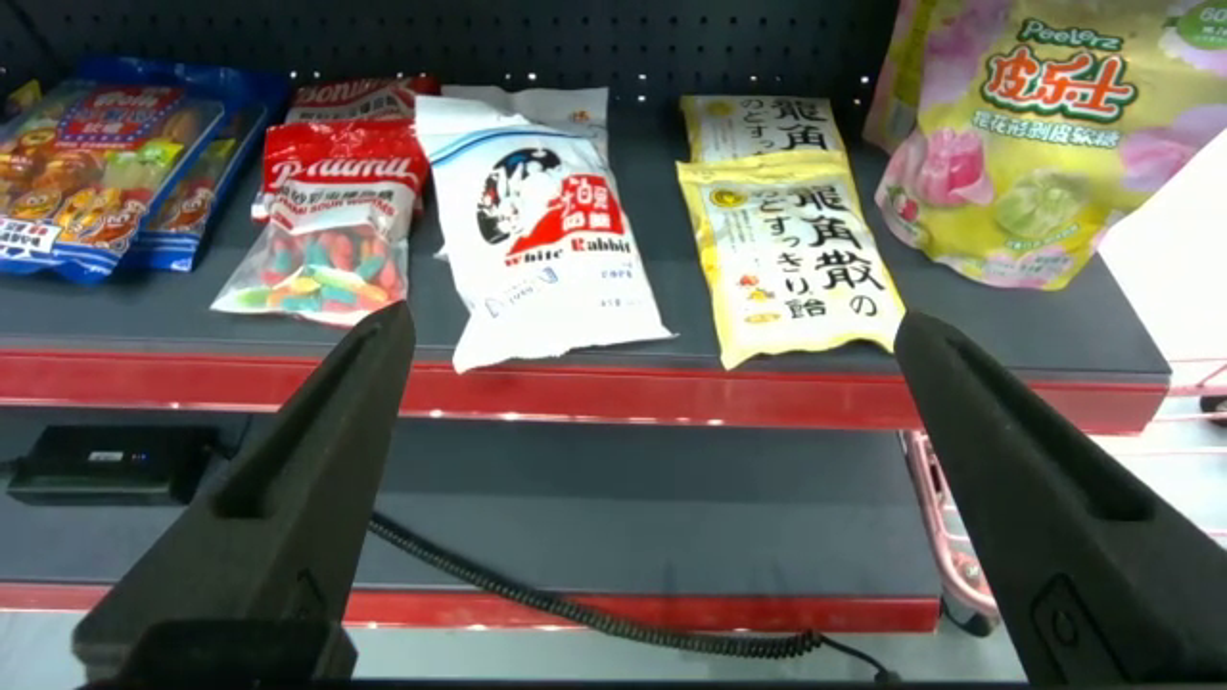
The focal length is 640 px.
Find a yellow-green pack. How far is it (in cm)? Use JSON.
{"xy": [794, 269], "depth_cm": 35.8}
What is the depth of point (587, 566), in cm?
57.0
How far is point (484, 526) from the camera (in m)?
0.59
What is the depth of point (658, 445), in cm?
65.0
